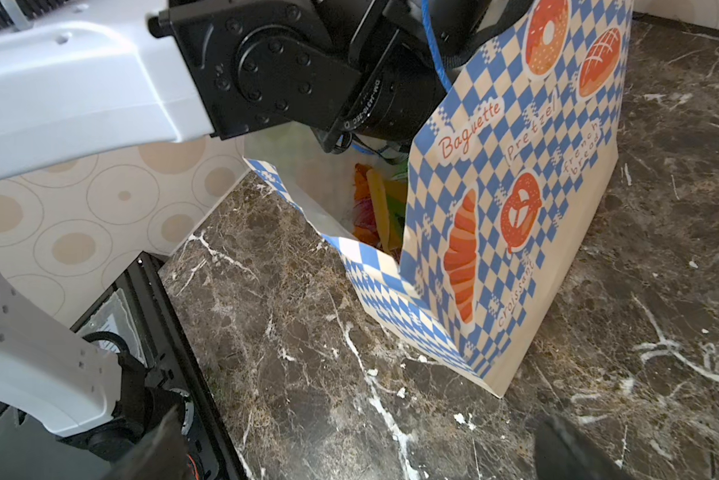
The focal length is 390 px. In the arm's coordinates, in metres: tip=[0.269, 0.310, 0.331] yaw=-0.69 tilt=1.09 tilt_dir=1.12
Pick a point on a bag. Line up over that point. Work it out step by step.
Bag: at (516, 213)
Where the gripper would land: (506, 470)
Gap right in the picture ≈ 0.052 m
Gap up in the picture ≈ 0.133 m
Picture right, in the arm's axes = (cos(yaw), sin(yaw)) = (cos(-0.69), sin(-0.69)) = (0.771, -0.637)
Picture up, in the arm's axes = (-sin(yaw), cos(yaw)) = (0.637, 0.771)
Move = gap right × picture right + gap up × picture up = 0.052 × (0.771, -0.637) + 0.133 × (0.637, 0.771) = (0.125, 0.069) m
Target = tip + move = (0.269, 0.310) + (0.125, 0.069) = (0.394, 0.379) m
Length of the move = √(0.125² + 0.069²) = 0.143 m
Lined up to begin with (within 0.02 m)? 0.143 ≥ 0.02, so no
